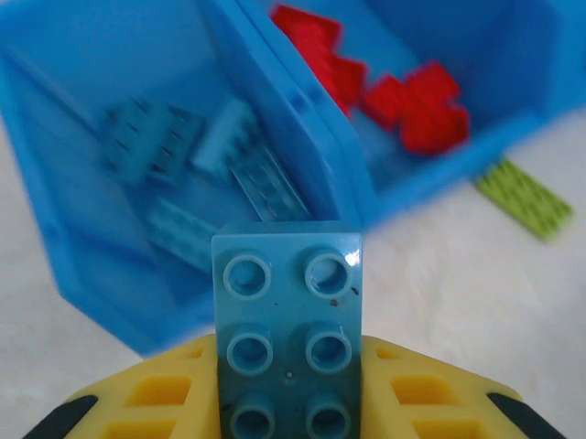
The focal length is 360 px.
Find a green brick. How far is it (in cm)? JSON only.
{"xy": [511, 189], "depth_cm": 26.7}
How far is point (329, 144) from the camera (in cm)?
17.8
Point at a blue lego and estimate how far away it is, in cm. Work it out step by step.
Pixel: (287, 278)
Endpoints: (216, 330), (360, 330)
Size in the image = 360 − 216 = 144 px
Actual size ≈ 3.0 cm
Depth = focal length × actual size / size in the image = 360 × 3.0 / 144 = 7.5 cm
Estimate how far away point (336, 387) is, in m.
0.08
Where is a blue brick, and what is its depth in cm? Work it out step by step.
Pixel: (176, 230)
Endpoints: (173, 254), (194, 217)
Size in the image = √((194 − 173)² + (254 − 217)²) = 43 px
Actual size ≈ 3.1 cm
Depth = focal length × actual size / size in the image = 360 × 3.1 / 43 = 26.0 cm
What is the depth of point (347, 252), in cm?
7.4
